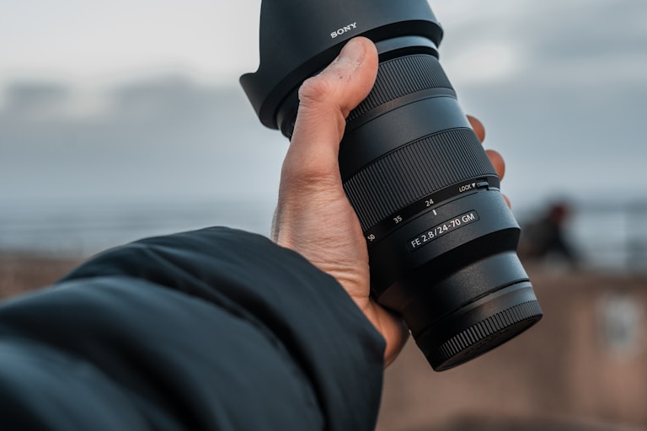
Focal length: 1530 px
From the viewpoint of this photo, the lens hood @ (x=327, y=19) is 28.4 inches away.
The zoom ring @ (x=415, y=174) sits 28.0 inches from the camera.
Going straight from the zoom ring @ (x=415, y=174) to the black camera lens @ (x=399, y=154) covers 0.5 inches.
The image puts the black camera lens @ (x=399, y=154) at a depth of 28.0 inches.
